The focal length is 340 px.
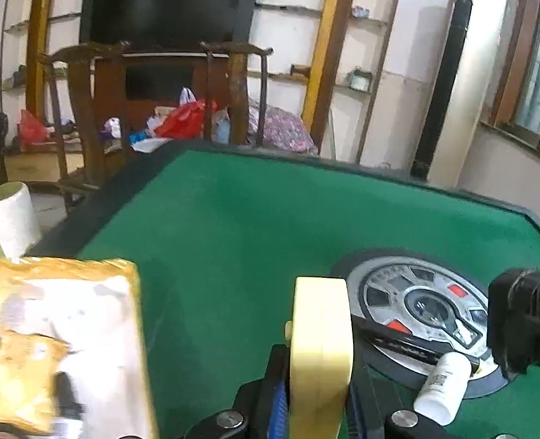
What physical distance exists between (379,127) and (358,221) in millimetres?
1824

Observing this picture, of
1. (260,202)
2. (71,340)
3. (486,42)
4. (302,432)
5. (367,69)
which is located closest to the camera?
(302,432)

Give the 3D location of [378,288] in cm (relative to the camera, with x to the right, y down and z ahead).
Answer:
(11.1, 7.0, 33.1)

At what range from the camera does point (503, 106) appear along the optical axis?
1.567 m

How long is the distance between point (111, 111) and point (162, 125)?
55.2 centimetres

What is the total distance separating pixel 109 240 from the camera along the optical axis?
36.0 centimetres

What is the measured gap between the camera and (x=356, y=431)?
69 mm

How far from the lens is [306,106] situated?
6.660ft

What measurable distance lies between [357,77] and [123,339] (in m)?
2.003

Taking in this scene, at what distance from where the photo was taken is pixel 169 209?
433 mm

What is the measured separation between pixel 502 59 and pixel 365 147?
1.089 meters

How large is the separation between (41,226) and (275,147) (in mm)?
1381

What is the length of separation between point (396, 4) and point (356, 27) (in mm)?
292

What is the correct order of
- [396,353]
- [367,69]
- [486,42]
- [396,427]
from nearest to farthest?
[396,427]
[396,353]
[486,42]
[367,69]

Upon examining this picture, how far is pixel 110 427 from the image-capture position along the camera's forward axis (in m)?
0.165

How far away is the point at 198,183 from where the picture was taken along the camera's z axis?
515mm

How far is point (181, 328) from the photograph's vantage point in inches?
10.31

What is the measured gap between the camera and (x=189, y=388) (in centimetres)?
21.3

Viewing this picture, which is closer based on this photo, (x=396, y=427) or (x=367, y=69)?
(x=396, y=427)

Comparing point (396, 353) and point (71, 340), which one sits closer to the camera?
point (71, 340)

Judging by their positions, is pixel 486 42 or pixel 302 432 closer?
pixel 302 432

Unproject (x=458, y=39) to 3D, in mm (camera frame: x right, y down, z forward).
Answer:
(957, -1017, 1442)

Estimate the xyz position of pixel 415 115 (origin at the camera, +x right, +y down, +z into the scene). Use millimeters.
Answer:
(919, -707, 1996)
